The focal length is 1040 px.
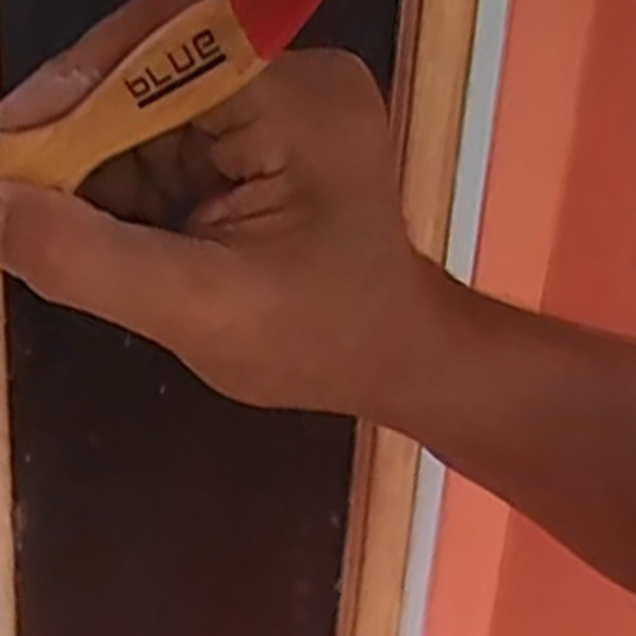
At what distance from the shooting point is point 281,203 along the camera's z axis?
241mm

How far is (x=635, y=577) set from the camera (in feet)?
1.233

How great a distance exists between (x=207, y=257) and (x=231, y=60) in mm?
49

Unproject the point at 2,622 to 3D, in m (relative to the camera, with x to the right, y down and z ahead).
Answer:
(-0.117, 0.112, 0.383)

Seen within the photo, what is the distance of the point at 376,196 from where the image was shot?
0.822ft

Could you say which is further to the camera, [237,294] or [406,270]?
[406,270]

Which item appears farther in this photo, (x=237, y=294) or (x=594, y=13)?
(x=594, y=13)

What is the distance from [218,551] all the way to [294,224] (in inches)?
13.61

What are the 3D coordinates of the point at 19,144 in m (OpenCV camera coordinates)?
(-0.072, -0.042, 0.251)

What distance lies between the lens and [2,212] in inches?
9.66

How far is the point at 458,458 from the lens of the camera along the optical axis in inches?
13.25

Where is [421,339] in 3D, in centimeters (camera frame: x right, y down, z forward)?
(2.9, 0.6, 28.9)

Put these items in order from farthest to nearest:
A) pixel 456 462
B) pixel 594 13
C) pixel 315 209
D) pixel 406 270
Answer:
pixel 594 13, pixel 456 462, pixel 406 270, pixel 315 209

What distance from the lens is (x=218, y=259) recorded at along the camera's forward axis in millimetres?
246

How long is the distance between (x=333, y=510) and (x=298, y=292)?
1.247 ft

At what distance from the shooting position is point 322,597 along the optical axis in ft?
2.080

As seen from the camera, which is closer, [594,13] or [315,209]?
[315,209]

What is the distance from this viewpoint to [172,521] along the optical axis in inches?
20.83

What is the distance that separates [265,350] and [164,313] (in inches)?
1.03

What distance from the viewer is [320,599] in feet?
2.077

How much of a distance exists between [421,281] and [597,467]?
9.4 centimetres

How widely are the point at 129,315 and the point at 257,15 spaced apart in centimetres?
7.8

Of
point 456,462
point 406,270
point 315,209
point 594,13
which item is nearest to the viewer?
point 315,209
